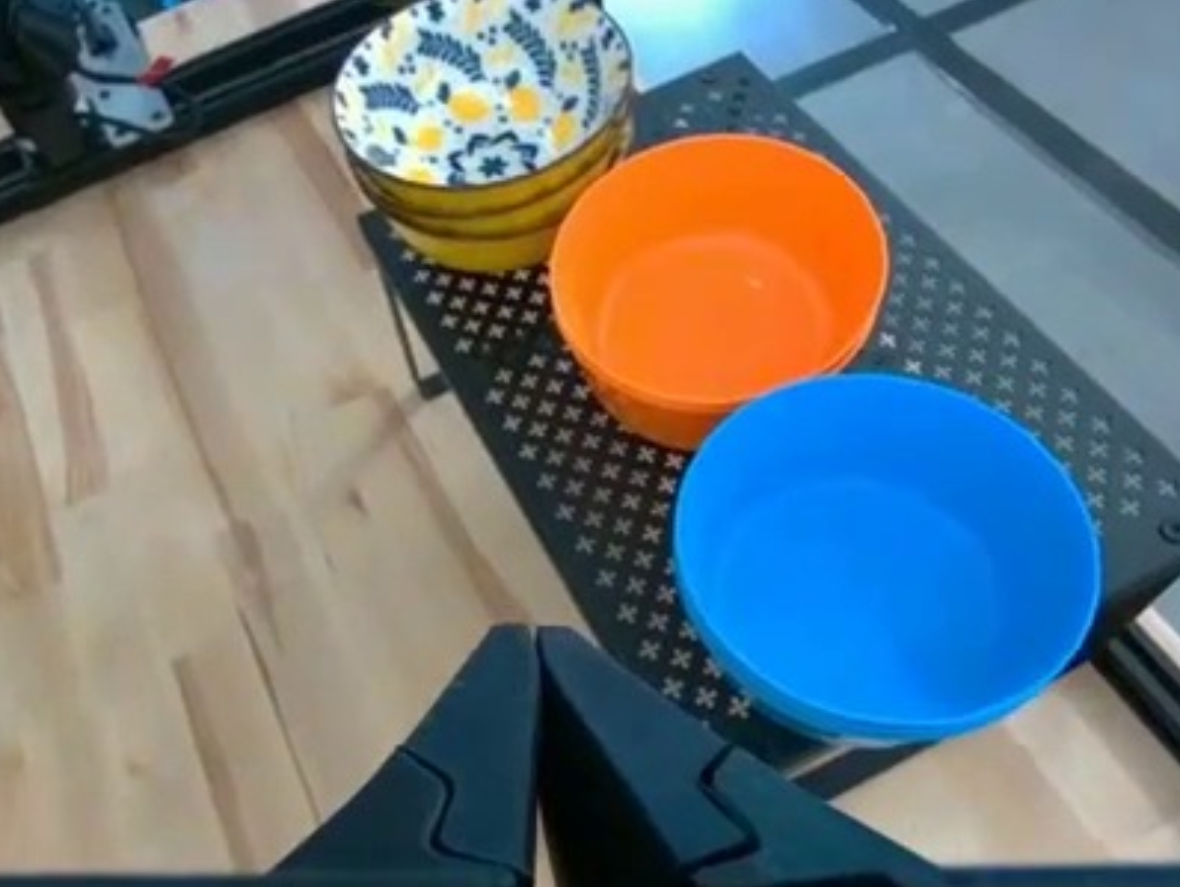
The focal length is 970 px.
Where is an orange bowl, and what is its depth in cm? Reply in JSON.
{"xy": [718, 253], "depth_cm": 40.0}
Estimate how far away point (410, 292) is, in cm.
44.4
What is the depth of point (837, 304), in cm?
36.1
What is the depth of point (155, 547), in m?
0.557
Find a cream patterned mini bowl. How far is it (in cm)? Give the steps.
Location: (481, 87)
Edges: (347, 152), (625, 41)
Apparent size = √((625 - 347)² + (152 - 41)²) = 299 px
Actual size ≈ 12.0 cm
Distance = focal length · actual size / apparent size = 970 · 12.0 / 299 = 38.9 cm
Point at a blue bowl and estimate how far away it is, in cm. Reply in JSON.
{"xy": [885, 520], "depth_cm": 32.7}
